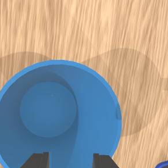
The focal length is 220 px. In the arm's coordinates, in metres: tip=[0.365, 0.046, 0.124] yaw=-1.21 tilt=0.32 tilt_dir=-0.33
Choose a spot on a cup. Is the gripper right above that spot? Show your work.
Cup: pixel (55, 120)
Going straight down, the gripper lands at: (45, 111)
Error right in the picture ≈ 0.011 m
Error up in the picture ≈ -0.011 m
Picture right, in the arm's axes = (cos(yaw), sin(yaw)) = (cos(-1.21), sin(-1.21)) = (0.353, -0.936)
Picture up, in the arm's axes = (-sin(yaw), cos(yaw)) = (0.936, 0.353)
Move = error right × picture right + error up × picture up = 0.011 × (0.353, -0.936) + (-0.011) × (0.936, 0.353) = (-0.006, -0.014) m
New position = tip + move = (0.365, 0.046) + (-0.006, -0.014) = (0.359, 0.032) m
Distance to move = √((-0.006)² + (-0.014)²) = 0.015 m
Lined up (within 0.02 m)? 0.015 < 0.02, so yes
